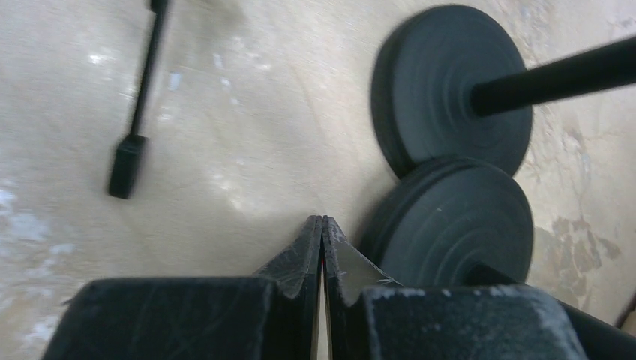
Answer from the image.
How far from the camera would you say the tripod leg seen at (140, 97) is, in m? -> It's about 0.111 meters away.
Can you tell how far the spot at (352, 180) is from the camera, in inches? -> Roughly 6.4 inches from the viewpoint.
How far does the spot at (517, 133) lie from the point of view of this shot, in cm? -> Estimated at 18.6 centimeters.
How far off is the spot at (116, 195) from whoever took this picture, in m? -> The spot at (116, 195) sits about 0.115 meters away.
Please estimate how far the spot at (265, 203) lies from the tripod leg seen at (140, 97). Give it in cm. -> approx 6.3 centimeters
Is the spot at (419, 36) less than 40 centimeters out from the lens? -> Yes
